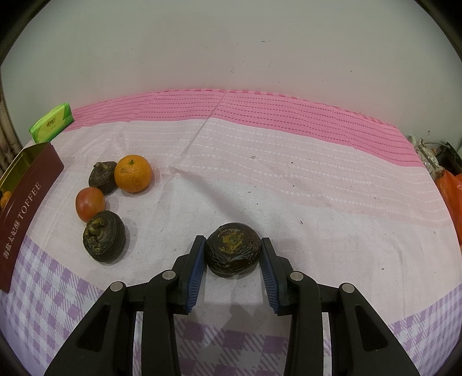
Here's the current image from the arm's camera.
distance camera the red tomato
Reply in plain English. -> 11.9 centimetres.
the dark wrinkled fruit at (233, 245), width
Reply in plain English. -> About 3.7 centimetres.
